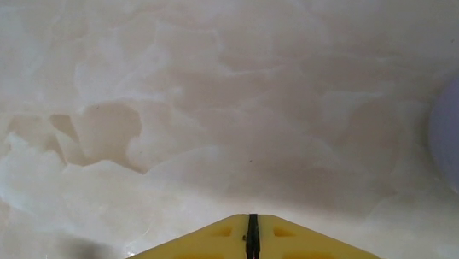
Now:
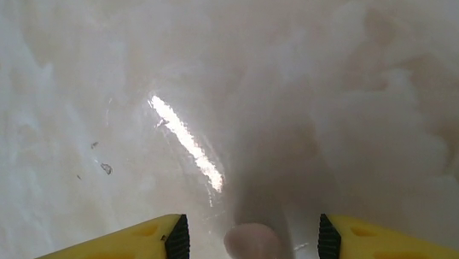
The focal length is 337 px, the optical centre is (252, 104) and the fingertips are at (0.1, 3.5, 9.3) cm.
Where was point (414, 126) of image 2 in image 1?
[35, 154]
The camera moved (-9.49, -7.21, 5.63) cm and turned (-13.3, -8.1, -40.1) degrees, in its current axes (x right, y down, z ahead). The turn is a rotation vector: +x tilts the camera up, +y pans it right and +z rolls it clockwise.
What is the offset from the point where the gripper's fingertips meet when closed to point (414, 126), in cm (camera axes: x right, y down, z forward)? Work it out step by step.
In image 1: (35, 154)
Lens distortion: small
Without the rotation = (35, 154) rotated by (13.3, 8.1, 40.1) degrees = (131, -50)
Disparity in x = 131 - 414 = -283 px
Pixels from centre = 131 - 252 = -121 px
Depth = (focal length × move right - pixels from centre × move ahead) / disparity = (337 × (-9.49) - (-121) × 5.63) / (-283) = (-3198.13 - (-681.23)) / (-283) = -2516.9 / (-283) = 8.9 cm
Right of the camera = (x - centre x) × depth / focal length = (414 - 252) × 8.9 / 337 = 4.3 cm
Down from the camera = (y - centre y) × depth / focal length = (126 - 104) × 8.9 / 337 = 0.6 cm
From the fingertips = (right, down, depth) - fingertips = (4.3, 0.6, 8.9) - (0.1, 3.5, 9.3) = (4.2, -2.9, -0.4) cm
Between the fingers? no
